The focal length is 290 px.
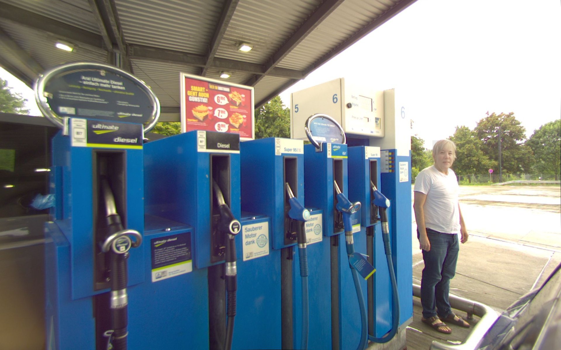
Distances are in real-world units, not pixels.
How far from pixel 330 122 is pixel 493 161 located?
2264 inches

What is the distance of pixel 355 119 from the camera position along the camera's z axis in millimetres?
2066

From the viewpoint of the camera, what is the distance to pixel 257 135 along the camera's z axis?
164cm

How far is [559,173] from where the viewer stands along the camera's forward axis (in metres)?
50.0

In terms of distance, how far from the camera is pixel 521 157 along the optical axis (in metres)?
48.0

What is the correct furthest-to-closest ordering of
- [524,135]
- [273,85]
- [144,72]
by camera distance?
[524,135] > [273,85] > [144,72]

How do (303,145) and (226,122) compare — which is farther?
(303,145)

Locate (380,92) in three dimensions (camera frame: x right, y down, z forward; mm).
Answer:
(720, -531, 2018)

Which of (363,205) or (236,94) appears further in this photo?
(363,205)

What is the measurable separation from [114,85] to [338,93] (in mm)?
1322

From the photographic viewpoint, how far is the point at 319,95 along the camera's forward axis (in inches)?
83.6

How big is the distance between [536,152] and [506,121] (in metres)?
9.69

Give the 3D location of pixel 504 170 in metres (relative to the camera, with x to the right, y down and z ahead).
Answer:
(38.28, -0.18, 48.77)

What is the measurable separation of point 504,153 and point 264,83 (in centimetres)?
5970

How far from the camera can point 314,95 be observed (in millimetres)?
2163

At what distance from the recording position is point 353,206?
1266 cm

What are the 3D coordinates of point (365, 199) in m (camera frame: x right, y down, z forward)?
(5.01, 1.51, 16.47)

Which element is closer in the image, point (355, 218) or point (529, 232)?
point (529, 232)

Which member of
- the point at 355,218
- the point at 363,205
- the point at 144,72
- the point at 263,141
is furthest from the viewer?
the point at 363,205

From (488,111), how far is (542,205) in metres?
48.6

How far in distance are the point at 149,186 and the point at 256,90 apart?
3.77 ft

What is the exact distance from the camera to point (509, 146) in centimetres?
4963

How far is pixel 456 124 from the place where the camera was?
5139 centimetres
